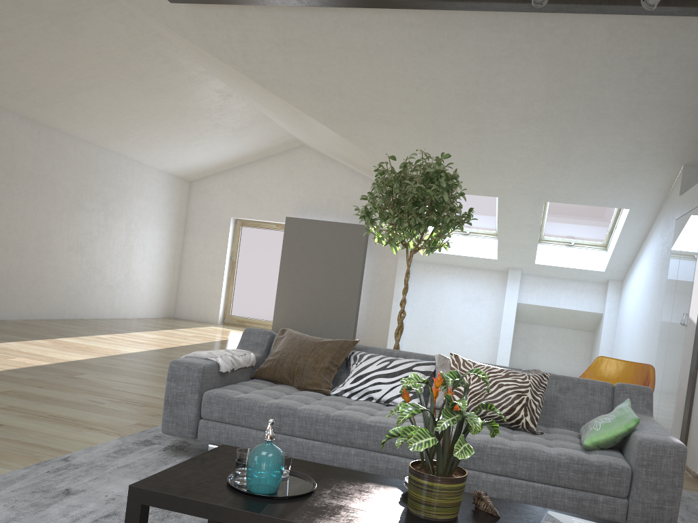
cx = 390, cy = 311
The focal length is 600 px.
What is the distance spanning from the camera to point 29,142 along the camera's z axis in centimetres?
829

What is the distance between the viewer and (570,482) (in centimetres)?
271

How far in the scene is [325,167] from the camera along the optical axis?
38.1 feet

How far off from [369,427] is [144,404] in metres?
2.26

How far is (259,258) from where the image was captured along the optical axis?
1212 centimetres

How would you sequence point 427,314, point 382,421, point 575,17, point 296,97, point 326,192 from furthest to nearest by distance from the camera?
point 326,192 > point 427,314 > point 296,97 > point 575,17 > point 382,421

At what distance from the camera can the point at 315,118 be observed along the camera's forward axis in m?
7.17

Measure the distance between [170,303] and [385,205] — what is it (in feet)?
30.4

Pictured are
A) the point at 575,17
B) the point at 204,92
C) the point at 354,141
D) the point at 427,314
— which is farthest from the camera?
the point at 427,314

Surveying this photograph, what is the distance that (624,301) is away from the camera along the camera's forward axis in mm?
9086

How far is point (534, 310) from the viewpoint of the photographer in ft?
33.4

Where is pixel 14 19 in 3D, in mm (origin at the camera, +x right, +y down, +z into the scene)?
(-3857, -2999, 6202)

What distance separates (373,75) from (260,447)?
5.23m

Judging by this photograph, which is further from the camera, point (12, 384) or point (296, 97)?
point (296, 97)

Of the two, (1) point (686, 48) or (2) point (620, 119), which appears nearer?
(1) point (686, 48)

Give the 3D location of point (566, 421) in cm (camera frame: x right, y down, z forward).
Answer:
(98, 62, 338)

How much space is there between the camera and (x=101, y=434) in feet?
11.5

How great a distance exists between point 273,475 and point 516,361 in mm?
9275

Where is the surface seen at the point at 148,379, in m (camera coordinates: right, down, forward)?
(-2.14, 0.60, 5.35)

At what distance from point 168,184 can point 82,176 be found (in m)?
2.25

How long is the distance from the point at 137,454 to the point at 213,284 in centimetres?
926

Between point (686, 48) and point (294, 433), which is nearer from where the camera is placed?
point (294, 433)

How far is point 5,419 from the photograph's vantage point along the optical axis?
356cm
